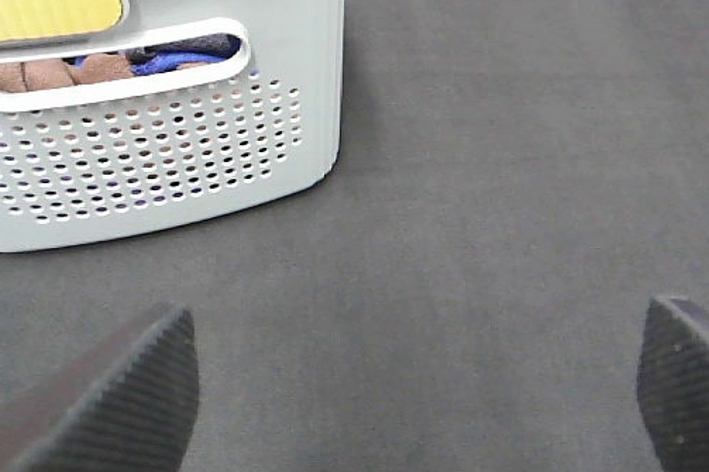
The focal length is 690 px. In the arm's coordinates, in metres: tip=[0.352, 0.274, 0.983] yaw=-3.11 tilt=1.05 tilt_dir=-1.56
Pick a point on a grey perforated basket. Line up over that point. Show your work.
Grey perforated basket: at (168, 161)
Where the gripper would land: below the image
Error right in the image ≈ -0.124 m
Error up in the image ≈ 0.194 m
Image right, in the arm's axes = (cos(yaw), sin(yaw)) = (cos(-3.11), sin(-3.11)) = (-1.000, -0.032)
Image up, in the arm's axes = (-sin(yaw), cos(yaw)) = (0.032, -1.000)
Move = error right × image right + error up × image up = -0.124 × (-1.000, -0.032) + 0.194 × (0.032, -1.000) = (0.130, -0.190) m
New position = tip + move = (0.352, 0.274) + (0.130, -0.190) = (0.482, 0.084) m
Length of the move = √(0.130² + (-0.190)²) = 0.230 m
Lined up to begin with (within 0.02 m)? 0.230 ≥ 0.02, so no
